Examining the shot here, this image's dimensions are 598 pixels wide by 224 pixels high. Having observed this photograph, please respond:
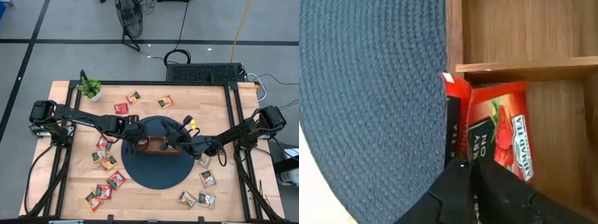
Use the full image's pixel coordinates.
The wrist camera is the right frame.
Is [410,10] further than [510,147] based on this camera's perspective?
Yes

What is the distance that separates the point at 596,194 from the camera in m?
0.146

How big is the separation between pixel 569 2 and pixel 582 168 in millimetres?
96

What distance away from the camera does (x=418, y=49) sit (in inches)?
7.63

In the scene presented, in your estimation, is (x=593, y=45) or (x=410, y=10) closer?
(x=593, y=45)

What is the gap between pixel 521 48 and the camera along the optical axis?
173 millimetres

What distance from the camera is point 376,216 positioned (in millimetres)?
193

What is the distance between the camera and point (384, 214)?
0.630 ft

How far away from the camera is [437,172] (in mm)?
187

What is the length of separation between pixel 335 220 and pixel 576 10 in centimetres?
20.7

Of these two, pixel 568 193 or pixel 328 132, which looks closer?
pixel 568 193

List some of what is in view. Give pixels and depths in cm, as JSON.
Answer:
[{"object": "red tea sachet", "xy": [506, 137], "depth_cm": 12.2}]

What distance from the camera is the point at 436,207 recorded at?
6.7cm

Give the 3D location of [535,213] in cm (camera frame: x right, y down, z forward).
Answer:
(1.9, 2.2, 6.3)

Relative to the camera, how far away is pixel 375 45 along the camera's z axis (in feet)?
0.658

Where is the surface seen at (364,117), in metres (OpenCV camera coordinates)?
(-0.058, 0.004, 0.199)

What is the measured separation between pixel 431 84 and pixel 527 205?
134mm

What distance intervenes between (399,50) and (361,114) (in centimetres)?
5.1
